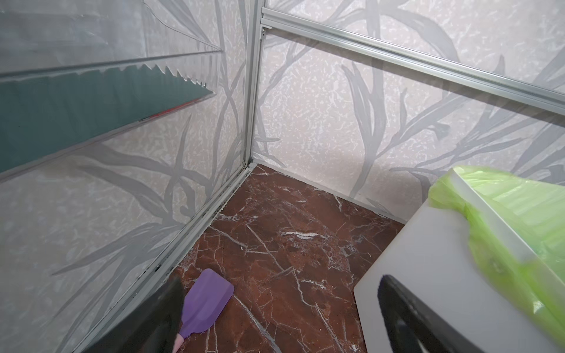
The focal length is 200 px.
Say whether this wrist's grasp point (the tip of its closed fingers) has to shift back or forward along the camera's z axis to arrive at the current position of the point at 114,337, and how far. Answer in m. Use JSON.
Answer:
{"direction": "back", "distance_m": 0.033}

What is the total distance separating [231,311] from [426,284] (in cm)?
31.6

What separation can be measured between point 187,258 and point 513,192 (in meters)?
0.546

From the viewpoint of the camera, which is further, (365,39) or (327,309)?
(365,39)

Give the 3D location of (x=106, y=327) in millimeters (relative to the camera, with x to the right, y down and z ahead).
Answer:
(-314, 254, 354)

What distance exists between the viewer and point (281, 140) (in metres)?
0.651

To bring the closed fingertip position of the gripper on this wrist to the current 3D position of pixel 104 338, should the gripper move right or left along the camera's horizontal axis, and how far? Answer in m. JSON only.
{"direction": "left", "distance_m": 0.054}

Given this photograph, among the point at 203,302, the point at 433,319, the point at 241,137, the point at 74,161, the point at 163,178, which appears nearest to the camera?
the point at 433,319

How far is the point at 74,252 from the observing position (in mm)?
280

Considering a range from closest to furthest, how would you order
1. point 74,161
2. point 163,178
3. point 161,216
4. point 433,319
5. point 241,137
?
point 433,319 → point 74,161 → point 163,178 → point 161,216 → point 241,137

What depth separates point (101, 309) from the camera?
14.01 inches

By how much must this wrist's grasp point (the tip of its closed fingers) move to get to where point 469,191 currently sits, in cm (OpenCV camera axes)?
(19.9, -3.5, 11.5)

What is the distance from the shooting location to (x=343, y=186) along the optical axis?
0.665 metres

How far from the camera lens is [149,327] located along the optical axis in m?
0.072

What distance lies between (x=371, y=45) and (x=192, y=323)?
0.609 metres

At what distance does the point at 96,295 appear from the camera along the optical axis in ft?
1.101

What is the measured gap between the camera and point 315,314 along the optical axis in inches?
15.22

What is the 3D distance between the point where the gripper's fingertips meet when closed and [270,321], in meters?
0.337

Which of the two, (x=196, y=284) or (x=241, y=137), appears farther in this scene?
(x=241, y=137)

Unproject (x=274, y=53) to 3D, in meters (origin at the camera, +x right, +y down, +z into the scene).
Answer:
(-0.018, -0.300, 0.518)

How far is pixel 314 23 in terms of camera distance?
448 millimetres

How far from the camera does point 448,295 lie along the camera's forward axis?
0.216m

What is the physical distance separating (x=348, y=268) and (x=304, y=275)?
0.112m

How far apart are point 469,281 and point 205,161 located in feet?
1.691

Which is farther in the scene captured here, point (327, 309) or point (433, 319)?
point (327, 309)

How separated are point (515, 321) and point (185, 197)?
0.535m

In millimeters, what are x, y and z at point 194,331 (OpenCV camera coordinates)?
(-144, 242, 328)
